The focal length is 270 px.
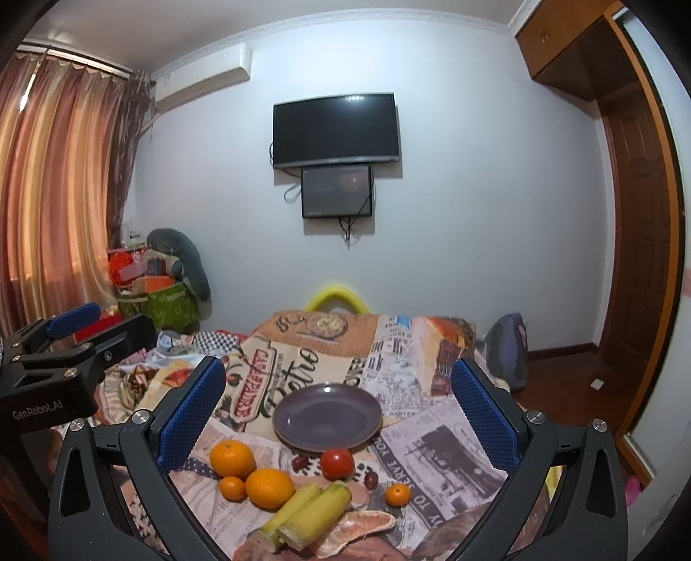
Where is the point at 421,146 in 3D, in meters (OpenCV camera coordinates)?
(0.485, -0.802, 1.336)

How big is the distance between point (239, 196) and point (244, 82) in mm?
874

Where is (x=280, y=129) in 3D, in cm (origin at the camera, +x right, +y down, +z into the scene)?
(-33.7, -92.4, 136.0)

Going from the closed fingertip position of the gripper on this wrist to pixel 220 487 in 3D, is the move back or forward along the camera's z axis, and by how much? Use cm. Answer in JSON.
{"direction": "forward", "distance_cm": 12.2}

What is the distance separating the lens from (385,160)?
52.55 inches

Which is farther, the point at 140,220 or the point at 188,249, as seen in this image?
the point at 140,220

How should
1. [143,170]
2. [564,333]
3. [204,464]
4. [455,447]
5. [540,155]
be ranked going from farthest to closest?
[143,170], [564,333], [540,155], [455,447], [204,464]

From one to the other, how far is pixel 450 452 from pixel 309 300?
135.4 cm

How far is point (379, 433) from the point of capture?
406 mm

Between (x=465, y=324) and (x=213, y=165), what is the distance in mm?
1734

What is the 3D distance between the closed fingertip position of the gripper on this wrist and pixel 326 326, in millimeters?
689

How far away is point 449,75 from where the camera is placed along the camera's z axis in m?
1.182

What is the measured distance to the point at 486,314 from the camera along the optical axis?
1.486 metres

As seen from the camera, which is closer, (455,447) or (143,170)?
(455,447)

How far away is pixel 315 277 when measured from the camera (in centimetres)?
159.7

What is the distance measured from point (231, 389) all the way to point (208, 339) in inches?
24.40

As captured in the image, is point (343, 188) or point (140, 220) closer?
point (343, 188)

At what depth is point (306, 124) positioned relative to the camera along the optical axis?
1335mm

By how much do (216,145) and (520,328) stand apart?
225.2 cm

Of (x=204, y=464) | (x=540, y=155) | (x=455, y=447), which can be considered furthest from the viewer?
(x=540, y=155)

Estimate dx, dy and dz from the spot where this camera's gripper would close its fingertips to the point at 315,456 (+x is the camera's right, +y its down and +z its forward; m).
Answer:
(-0.035, 0.229, 0.225)

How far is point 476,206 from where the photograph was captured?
53.58 inches

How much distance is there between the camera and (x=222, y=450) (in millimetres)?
302

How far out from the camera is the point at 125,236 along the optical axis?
1.586 metres

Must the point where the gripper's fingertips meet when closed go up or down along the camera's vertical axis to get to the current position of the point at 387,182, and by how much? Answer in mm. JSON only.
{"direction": "up", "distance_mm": 624}

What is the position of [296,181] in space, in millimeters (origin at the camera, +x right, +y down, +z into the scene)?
(-246, -621, 1489)

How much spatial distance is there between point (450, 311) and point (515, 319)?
1.344 feet
